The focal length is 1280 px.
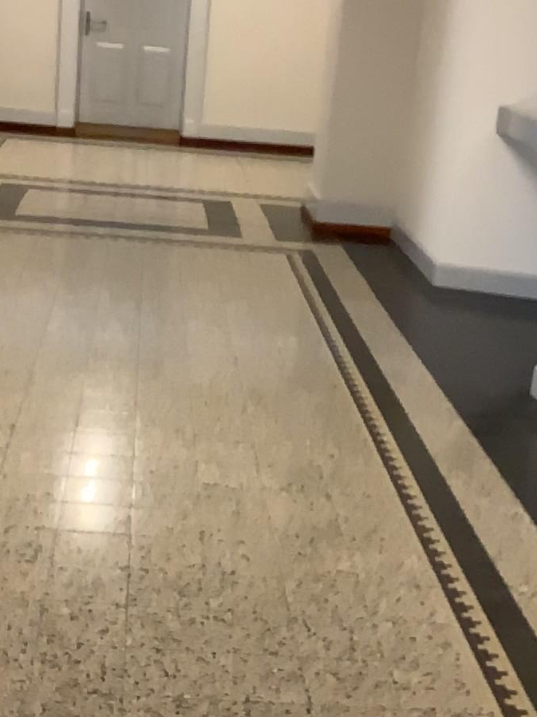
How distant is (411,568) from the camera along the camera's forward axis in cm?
343

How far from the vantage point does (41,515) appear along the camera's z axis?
3.50m

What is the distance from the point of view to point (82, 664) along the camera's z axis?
278 centimetres

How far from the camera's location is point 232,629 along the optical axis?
9.90ft

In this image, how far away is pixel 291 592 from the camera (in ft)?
10.6

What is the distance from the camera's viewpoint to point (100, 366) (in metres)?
4.85
